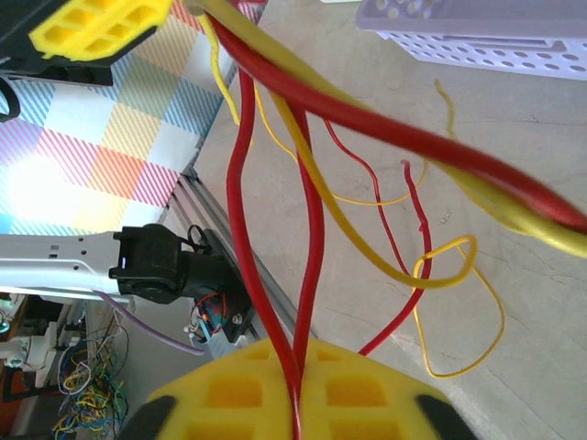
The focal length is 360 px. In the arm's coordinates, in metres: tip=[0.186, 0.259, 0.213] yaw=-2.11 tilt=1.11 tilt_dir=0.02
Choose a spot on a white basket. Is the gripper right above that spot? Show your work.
White basket: pixel (506, 36)
Going straight down, the gripper lands at: (536, 364)
Gap right in the image ≈ 0.050 m, after correcting for the viewing angle (in raw pixels, the point is left of the landing spot)
Gap up in the image ≈ 0.166 m
Image right, in the arm's axes = (cos(yaw), sin(yaw)) = (cos(-2.11), sin(-2.11)) = (-0.513, -0.858)
Image up, in the arm's axes = (-sin(yaw), cos(yaw)) = (0.858, -0.513)
Move = gap right * image right + gap up * image up = 0.050 * (-0.513, -0.858) + 0.166 * (0.858, -0.513) = (0.117, -0.128) m
Goal = tip + move = (0.186, 0.259) + (0.117, -0.128) = (0.303, 0.131) m
Length of the move = sqrt(0.117^2 + (-0.128)^2) = 0.173 m
Lined up (within 0.02 m)? 0.173 >= 0.02, so no
